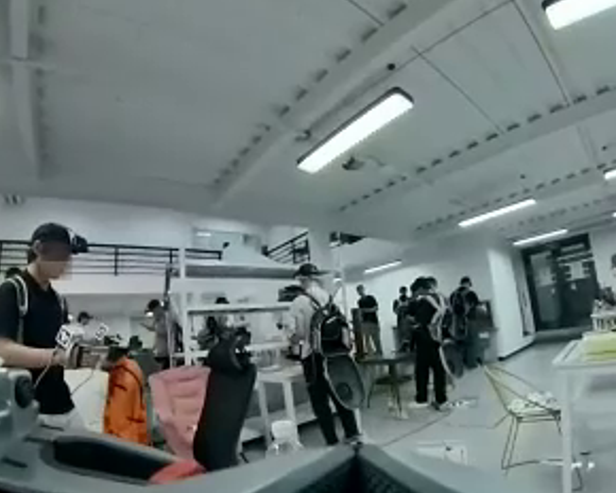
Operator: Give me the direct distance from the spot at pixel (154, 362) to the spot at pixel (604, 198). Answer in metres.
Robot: It comes to 6.585 m.
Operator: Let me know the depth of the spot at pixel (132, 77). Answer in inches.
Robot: It's 83.9 in away.
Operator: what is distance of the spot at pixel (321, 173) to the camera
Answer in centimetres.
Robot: The depth is 364.7 cm.
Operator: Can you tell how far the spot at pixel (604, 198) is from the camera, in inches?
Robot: The spot at pixel (604, 198) sits about 139.7 in away.
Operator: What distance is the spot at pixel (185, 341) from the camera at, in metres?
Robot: I'd estimate 2.661 m.
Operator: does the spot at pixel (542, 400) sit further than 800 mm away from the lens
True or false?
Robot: true
